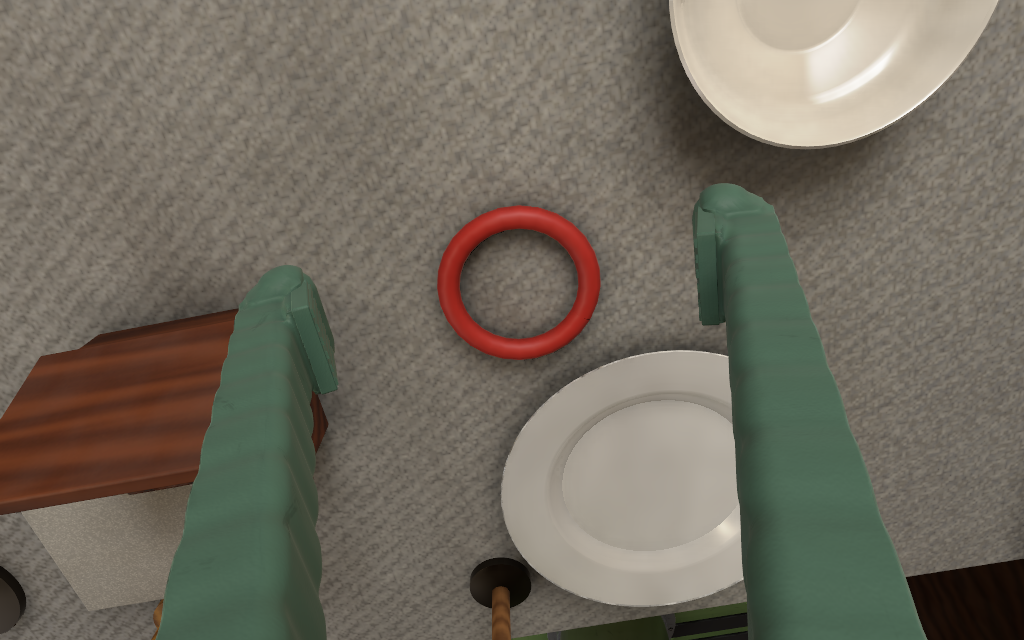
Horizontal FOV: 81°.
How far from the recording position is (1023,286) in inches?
17.58

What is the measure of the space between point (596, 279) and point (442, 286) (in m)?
0.107

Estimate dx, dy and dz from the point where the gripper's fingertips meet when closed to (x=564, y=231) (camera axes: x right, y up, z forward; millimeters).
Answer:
(37, 42, 169)

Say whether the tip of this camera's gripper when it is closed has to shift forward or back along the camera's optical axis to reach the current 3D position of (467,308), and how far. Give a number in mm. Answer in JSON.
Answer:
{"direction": "forward", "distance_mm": 207}

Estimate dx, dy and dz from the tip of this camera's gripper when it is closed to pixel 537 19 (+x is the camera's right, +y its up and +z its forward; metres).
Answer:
(0.018, 0.164, 0.130)

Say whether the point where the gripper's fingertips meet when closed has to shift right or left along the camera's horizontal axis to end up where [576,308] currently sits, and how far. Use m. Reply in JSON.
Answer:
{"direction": "right", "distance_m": 0.048}

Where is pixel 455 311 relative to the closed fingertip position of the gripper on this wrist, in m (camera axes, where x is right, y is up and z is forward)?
(-0.038, -0.012, 0.191)

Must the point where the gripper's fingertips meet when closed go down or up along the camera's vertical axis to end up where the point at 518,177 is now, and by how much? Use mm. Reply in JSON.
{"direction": "up", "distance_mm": 78}

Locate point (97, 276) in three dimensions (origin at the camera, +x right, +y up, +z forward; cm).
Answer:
(-29.0, 3.0, 42.2)

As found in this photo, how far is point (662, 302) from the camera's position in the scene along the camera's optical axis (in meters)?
0.443

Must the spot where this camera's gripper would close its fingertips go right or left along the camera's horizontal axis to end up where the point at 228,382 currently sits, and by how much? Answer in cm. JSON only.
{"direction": "left", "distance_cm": 7.2}

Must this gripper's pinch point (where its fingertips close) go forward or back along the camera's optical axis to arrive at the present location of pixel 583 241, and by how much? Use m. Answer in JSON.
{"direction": "forward", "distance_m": 0.175}

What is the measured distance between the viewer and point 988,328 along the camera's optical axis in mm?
460

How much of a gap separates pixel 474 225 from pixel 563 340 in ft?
0.347

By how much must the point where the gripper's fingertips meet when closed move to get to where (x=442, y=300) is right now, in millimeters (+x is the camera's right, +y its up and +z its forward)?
(-47, -4, 189)

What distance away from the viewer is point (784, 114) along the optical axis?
369mm

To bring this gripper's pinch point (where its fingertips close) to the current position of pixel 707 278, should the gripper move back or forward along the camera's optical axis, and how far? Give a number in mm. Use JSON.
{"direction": "back", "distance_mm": 41}

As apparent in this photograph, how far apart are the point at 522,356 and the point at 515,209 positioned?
0.356 feet

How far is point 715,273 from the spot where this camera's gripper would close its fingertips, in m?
0.079

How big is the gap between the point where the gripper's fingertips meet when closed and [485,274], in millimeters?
198
